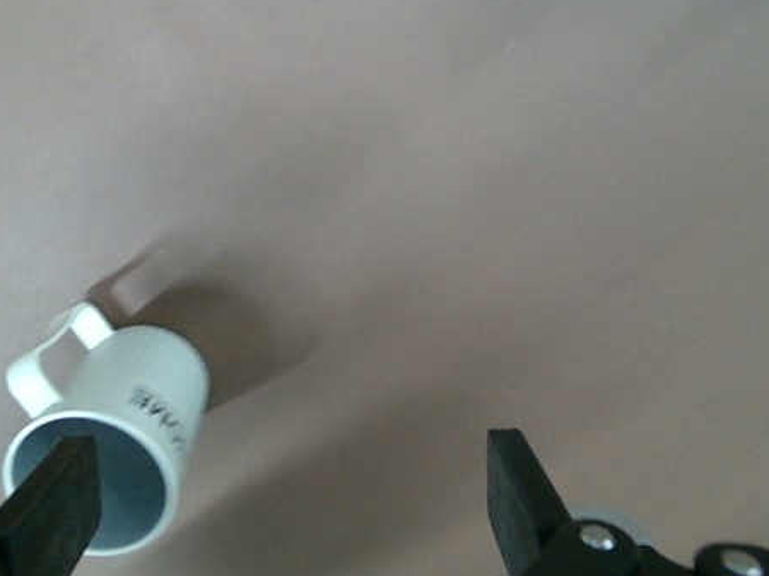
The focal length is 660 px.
To grab the mug, do I steer left or right?
(a) left
(b) right
Answer: (a)
Determine the axial distance between the fingertips and the mug.
(a) 0.141 m
(b) 0.291 m
Answer: (a)
